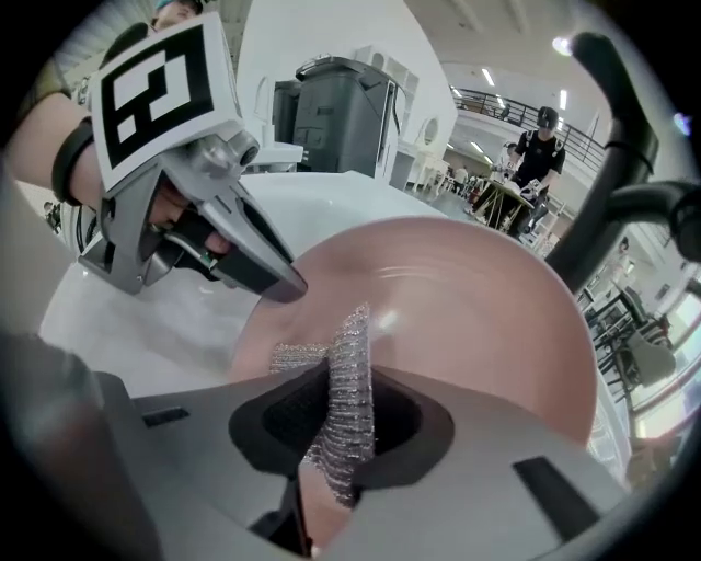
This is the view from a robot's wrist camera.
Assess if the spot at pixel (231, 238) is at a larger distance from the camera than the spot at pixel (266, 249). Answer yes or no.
no

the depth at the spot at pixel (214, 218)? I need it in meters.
around 0.081 meters

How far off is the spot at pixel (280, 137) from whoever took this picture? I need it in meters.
around 1.034 meters

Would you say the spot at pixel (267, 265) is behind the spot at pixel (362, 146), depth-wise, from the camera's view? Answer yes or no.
no

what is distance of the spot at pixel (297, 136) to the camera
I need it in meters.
around 0.863 meters

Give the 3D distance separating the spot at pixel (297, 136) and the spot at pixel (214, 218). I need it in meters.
around 1.250 meters

